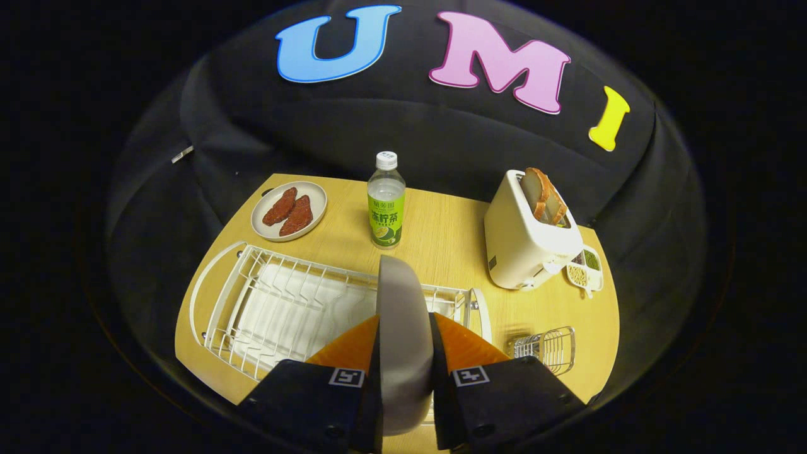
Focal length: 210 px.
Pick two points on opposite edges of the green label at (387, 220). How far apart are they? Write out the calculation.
True size ≈ 5.3 cm
Opposite edges: (369, 220), (402, 220)
Size in pixels = 402 − 369 = 33 px
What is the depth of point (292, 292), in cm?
29.4
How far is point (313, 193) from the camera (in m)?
0.454
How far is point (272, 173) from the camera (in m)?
0.562
